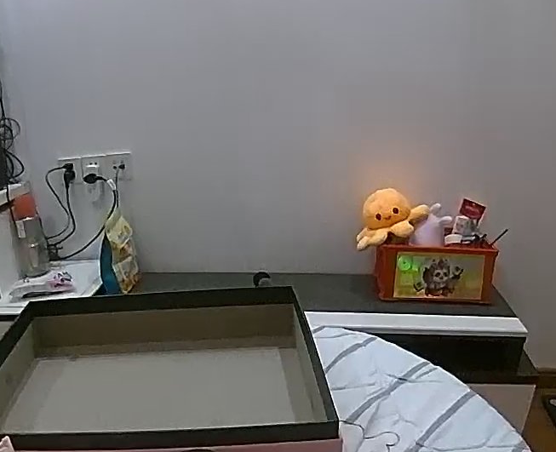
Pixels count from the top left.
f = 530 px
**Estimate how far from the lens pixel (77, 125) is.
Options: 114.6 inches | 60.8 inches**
60.8 inches

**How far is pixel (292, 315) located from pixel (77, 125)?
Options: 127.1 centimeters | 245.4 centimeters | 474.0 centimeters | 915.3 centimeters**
127.1 centimeters

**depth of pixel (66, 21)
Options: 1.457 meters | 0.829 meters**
1.457 meters

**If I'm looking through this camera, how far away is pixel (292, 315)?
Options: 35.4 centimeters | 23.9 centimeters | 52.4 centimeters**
52.4 centimeters

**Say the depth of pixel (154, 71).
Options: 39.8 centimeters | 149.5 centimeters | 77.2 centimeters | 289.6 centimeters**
149.5 centimeters

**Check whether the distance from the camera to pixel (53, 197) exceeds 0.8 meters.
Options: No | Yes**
Yes

